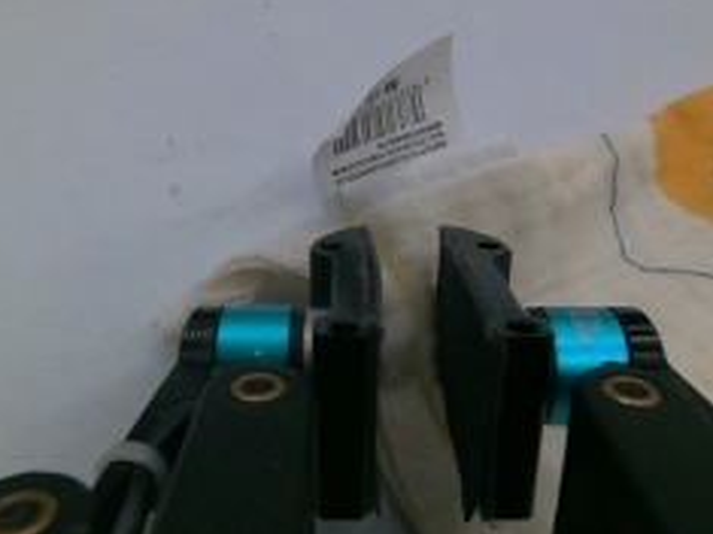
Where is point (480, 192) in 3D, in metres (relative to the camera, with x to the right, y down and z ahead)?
(0.021, -0.013, 0.112)

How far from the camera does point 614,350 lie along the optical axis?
7.7 cm

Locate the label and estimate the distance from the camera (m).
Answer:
(395, 122), 0.111 m

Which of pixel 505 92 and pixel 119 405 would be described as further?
pixel 505 92

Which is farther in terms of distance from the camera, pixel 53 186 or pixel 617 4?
pixel 617 4

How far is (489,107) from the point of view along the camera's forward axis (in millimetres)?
143

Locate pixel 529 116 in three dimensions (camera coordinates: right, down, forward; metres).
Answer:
(0.037, -0.032, 0.142)

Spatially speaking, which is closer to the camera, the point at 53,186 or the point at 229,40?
the point at 53,186

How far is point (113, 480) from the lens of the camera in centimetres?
6.0

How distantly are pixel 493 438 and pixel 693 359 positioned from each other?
0.196 feet

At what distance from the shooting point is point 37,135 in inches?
5.27

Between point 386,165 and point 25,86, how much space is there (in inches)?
3.34

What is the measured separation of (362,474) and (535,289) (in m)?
0.045

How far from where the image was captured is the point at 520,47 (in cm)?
15.3

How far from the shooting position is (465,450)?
0.274 feet

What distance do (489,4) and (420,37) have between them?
0.021 m

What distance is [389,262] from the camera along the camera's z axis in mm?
104

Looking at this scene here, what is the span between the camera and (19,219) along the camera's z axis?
12.4 cm
